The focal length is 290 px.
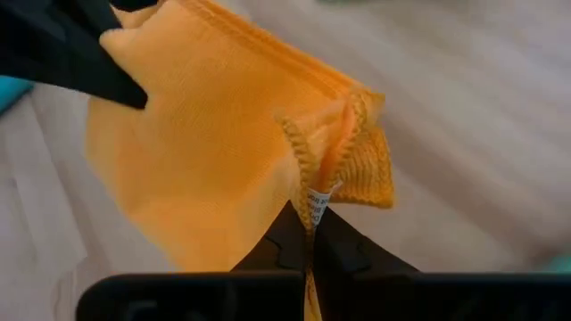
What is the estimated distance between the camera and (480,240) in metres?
0.19

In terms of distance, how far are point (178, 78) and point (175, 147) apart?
0.116 ft

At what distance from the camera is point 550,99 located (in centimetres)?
21.4

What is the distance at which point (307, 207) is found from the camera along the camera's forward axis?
9.6 cm

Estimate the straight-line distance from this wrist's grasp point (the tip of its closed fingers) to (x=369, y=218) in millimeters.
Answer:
118

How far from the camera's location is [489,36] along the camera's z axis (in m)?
0.25

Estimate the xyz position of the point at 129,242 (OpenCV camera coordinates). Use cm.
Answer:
(-13.4, 7.0, 25.2)

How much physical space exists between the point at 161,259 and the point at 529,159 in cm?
28.8

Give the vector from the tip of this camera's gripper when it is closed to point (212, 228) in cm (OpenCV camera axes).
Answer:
(-4.7, 1.6, 4.2)

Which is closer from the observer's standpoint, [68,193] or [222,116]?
[222,116]

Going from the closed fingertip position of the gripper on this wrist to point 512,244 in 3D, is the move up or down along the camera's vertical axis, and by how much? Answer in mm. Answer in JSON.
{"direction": "down", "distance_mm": 35}

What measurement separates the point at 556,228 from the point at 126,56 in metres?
0.27

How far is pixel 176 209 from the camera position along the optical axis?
0.517 ft

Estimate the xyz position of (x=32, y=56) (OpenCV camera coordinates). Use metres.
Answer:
(-0.116, -0.049, 0.133)

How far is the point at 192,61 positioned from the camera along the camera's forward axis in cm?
13.8

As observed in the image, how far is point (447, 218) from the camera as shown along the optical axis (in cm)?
20.0

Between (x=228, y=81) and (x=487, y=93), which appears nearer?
(x=228, y=81)

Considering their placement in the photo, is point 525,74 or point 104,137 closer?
point 104,137

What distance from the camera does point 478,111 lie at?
8.80 inches

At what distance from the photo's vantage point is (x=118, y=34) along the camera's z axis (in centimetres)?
13.6

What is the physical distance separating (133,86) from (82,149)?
0.23 metres

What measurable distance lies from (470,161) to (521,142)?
0.04 meters

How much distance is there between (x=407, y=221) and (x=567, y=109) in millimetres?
143

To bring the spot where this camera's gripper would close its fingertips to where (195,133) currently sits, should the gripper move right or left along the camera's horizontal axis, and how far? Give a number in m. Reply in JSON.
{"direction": "left", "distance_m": 0.055}

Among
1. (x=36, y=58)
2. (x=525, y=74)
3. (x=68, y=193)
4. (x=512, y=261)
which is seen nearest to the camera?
(x=36, y=58)

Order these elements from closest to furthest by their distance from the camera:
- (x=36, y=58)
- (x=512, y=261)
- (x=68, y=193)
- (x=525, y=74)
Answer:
1. (x=36, y=58)
2. (x=512, y=261)
3. (x=525, y=74)
4. (x=68, y=193)

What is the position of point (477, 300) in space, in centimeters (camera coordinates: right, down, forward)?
(2.5, 1.8, 3.7)
